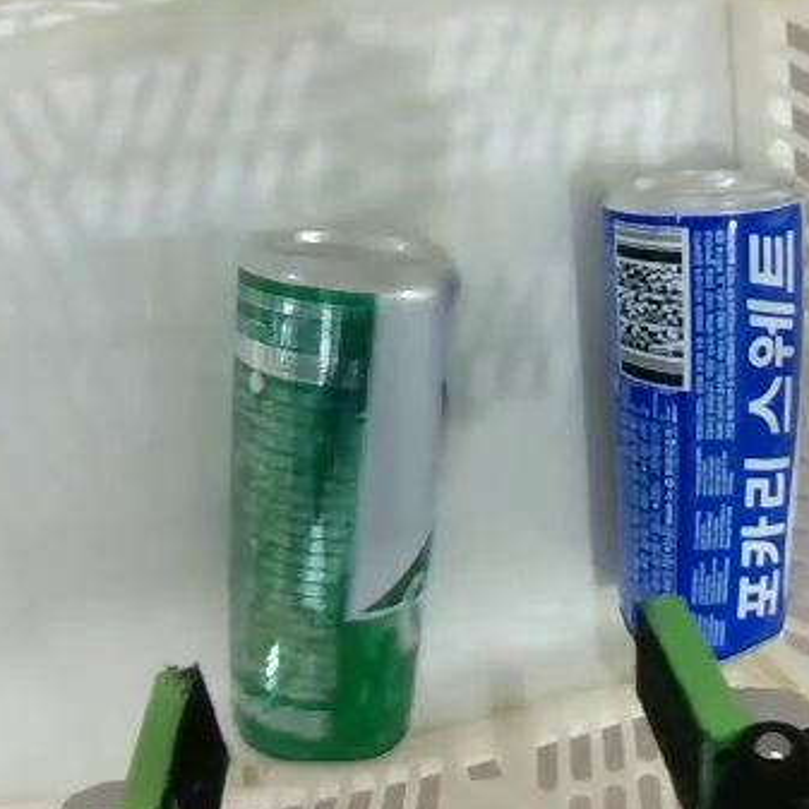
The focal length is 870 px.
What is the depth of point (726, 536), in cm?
21.4
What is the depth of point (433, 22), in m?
0.208
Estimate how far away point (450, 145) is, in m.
0.219
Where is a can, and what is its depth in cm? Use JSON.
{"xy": [342, 315], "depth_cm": 19.2}
